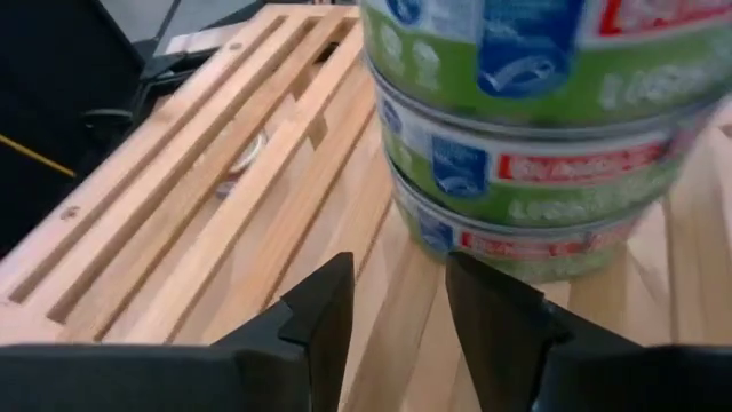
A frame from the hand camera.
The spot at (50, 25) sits 123.5 cm from the camera.
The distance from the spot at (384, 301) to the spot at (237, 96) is 15.3 cm.
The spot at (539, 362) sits 6.1 cm from the camera.
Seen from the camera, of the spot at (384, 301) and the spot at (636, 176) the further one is the spot at (384, 301).
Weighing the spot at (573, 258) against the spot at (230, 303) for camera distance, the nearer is the spot at (573, 258).
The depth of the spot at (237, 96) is 21.2 cm.
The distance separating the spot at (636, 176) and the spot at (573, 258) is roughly 3.1 cm.
